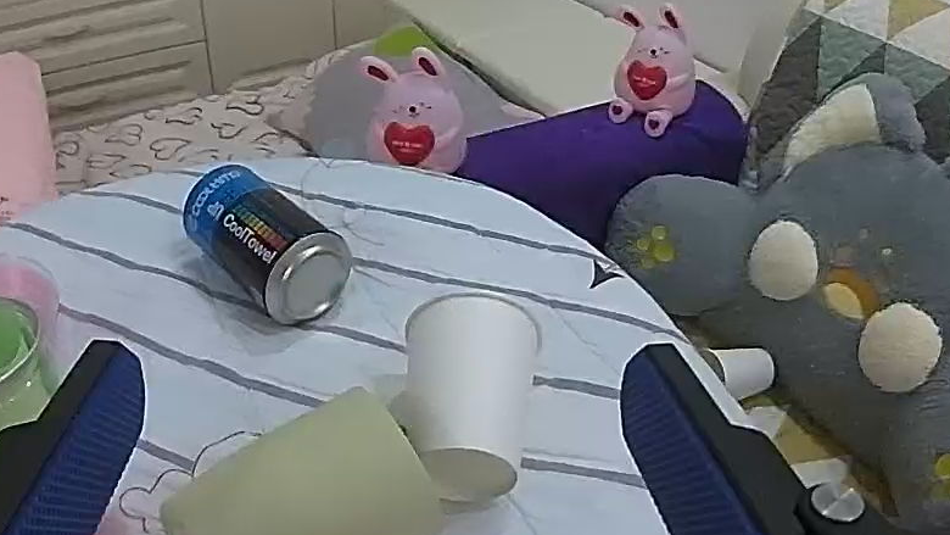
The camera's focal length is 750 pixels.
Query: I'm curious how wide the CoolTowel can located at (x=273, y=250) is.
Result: Somewhere near 5.9 centimeters.
